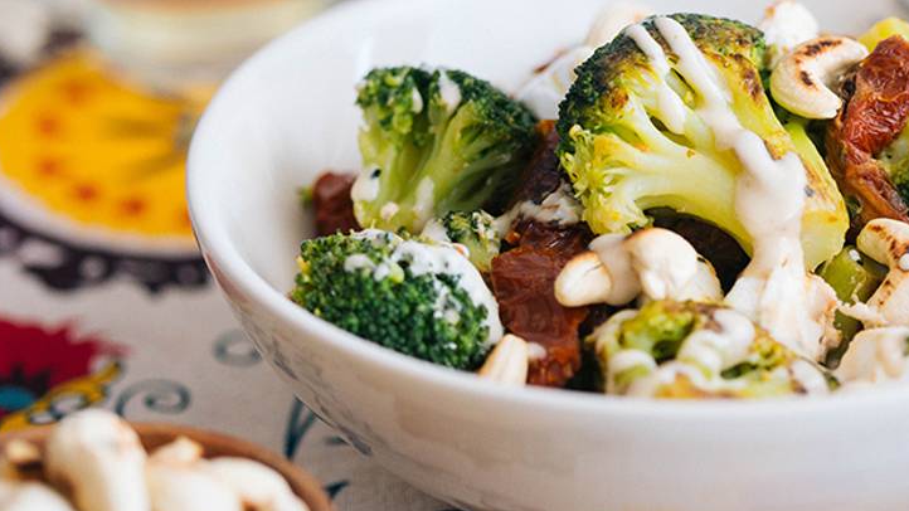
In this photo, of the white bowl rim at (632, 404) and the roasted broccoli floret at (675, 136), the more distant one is the roasted broccoli floret.
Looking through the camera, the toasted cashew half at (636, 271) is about 36.9 cm away.
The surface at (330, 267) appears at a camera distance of 36.8 cm.
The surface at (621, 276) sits 37.1 cm from the camera.
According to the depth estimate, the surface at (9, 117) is 56.5 cm from the camera.
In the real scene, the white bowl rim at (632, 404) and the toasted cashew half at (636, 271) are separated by 4.4 cm, point to point.
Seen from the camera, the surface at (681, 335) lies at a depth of 35.4 cm.
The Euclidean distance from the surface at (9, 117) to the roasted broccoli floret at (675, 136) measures 23.9 cm.
